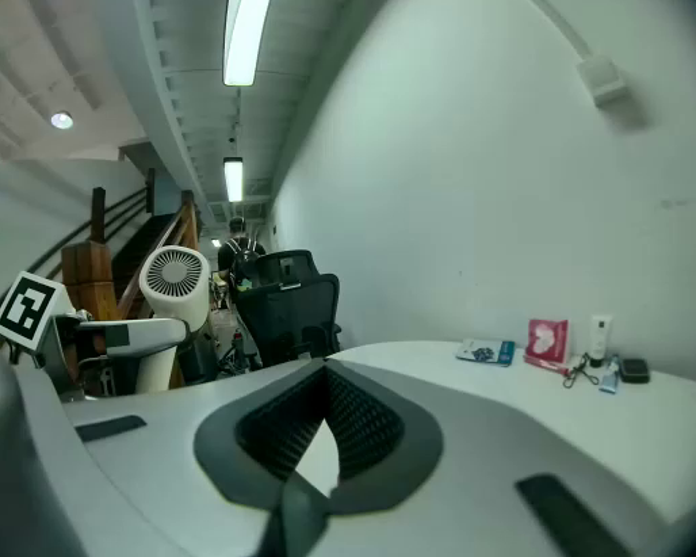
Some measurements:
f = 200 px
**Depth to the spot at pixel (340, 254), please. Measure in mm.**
1320 millimetres or so.

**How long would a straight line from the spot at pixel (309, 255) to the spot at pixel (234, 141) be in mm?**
I get 1932 millimetres.

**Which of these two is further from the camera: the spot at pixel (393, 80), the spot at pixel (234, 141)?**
It's the spot at pixel (234, 141).

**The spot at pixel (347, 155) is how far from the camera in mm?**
It's roughly 1036 millimetres from the lens.

